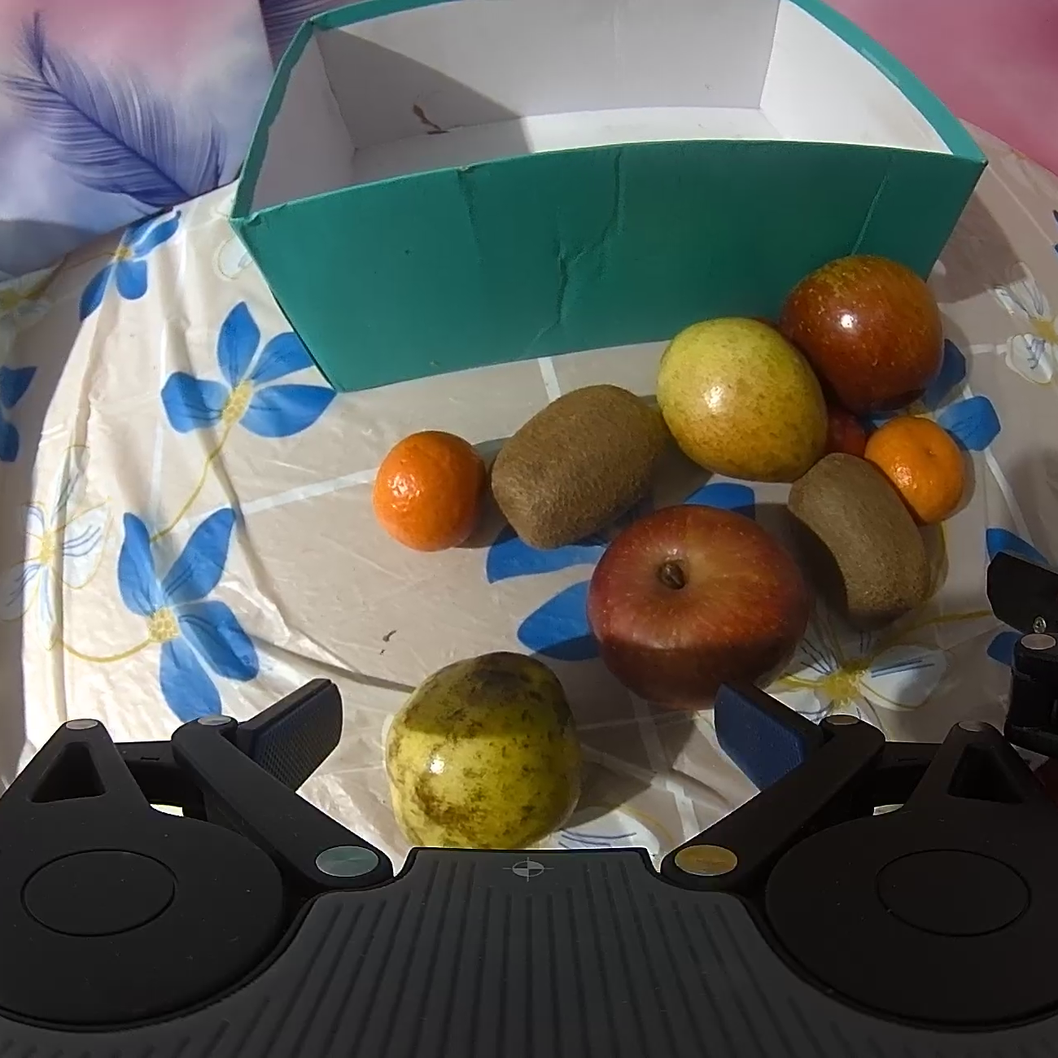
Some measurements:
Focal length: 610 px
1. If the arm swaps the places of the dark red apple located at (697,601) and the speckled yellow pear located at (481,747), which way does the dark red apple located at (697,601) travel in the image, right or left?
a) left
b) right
a
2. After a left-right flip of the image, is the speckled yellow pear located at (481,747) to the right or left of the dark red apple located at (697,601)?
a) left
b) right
b
